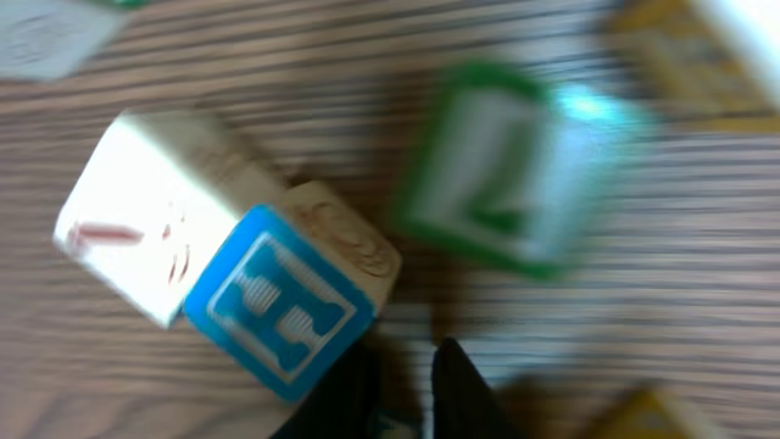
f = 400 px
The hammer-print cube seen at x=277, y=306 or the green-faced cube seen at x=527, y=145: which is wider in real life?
the green-faced cube
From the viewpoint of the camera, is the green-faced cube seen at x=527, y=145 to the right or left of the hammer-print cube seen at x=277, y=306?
right
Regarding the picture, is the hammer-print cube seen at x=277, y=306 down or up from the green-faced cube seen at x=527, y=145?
down
